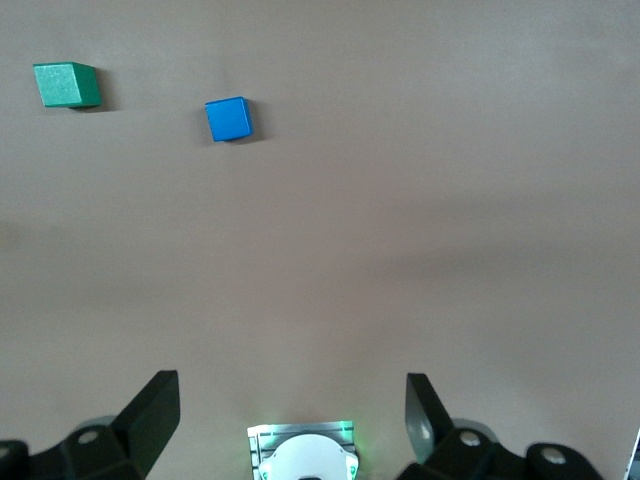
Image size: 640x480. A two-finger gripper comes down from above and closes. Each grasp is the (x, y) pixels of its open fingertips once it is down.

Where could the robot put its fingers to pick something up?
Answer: [[206, 124], [258, 114]]

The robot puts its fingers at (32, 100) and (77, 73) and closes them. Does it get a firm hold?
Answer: No

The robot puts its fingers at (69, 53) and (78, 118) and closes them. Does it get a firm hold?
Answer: Yes

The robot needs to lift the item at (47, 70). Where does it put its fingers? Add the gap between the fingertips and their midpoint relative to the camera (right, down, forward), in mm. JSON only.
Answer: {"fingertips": [[64, 53], [83, 119]], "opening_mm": 81, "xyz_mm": [-326, -203, 503]}

